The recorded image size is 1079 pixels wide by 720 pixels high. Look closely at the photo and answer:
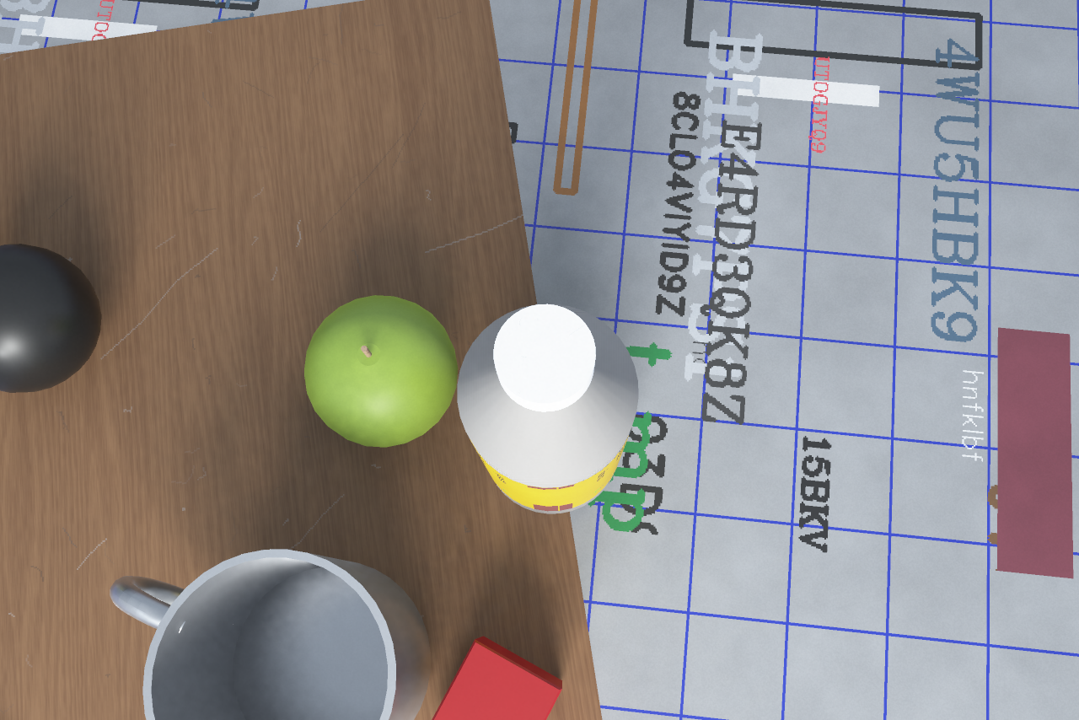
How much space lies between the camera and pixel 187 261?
0.50 metres

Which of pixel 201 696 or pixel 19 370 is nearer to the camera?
pixel 201 696

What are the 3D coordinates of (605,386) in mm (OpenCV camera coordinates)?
(21, 9, 328)

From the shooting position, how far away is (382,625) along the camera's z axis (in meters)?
0.36

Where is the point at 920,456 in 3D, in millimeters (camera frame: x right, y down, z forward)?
(175, 44, 467)

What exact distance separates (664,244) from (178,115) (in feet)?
0.83

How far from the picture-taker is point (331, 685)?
446mm

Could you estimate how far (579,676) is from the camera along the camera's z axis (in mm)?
448

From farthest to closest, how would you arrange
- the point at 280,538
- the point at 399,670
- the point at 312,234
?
the point at 312,234
the point at 280,538
the point at 399,670

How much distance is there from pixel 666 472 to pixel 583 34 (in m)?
0.23

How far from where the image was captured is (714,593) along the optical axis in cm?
45.5

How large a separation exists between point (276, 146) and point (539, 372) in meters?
0.27

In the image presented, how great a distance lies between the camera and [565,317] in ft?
0.99

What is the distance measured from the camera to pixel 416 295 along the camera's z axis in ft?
1.61

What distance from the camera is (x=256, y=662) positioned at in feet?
1.47

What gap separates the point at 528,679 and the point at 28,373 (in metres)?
0.25

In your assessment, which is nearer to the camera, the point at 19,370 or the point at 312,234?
the point at 19,370
